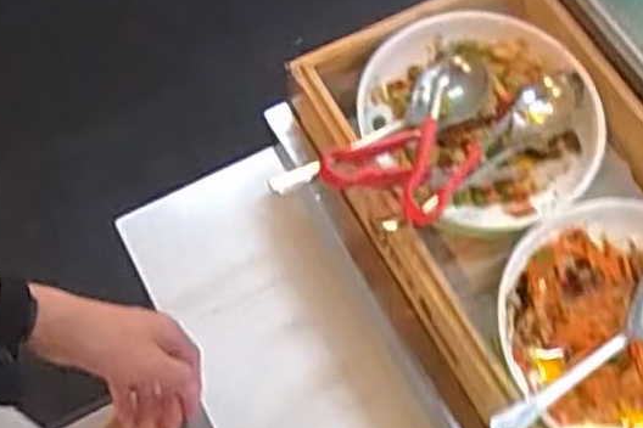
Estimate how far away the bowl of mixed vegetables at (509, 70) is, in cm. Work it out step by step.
Edge pixels: (356, 127), (607, 127)
True span ≈ 25.9 cm
Span in the image = 607 − 356 = 251 px
Focal length ≈ 870 px
Distance from the camera = focal length × true span ÷ span in the image = 870 × 25.9 ÷ 251 = 89.8 cm
